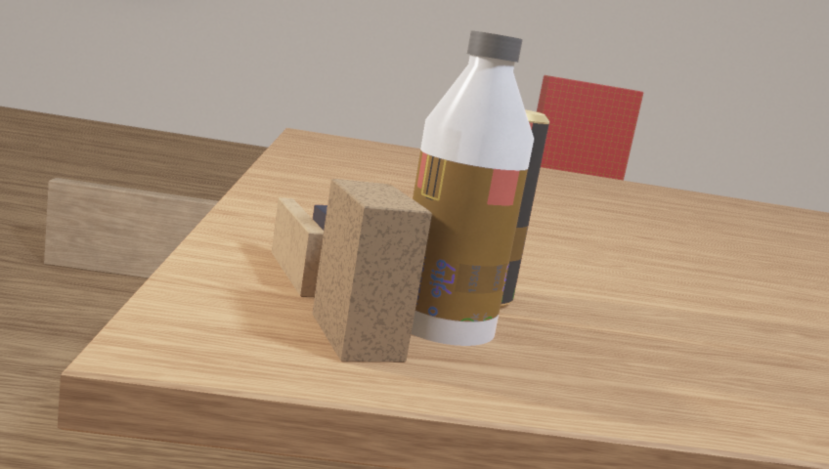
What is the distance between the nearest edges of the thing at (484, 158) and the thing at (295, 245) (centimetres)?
5.0 centimeters
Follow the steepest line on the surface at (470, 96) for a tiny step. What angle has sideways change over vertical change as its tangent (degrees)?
29 deg
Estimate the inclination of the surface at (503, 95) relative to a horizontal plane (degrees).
61 deg
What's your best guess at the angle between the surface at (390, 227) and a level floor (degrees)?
90 deg
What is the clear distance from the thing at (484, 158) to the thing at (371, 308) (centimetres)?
1.3 centimeters
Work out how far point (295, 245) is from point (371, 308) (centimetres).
12.6 centimeters
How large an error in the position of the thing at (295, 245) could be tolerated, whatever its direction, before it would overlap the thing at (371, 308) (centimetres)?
3.1 centimeters
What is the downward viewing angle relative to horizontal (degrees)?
13 deg
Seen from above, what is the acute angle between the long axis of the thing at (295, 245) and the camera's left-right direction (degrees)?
69 deg
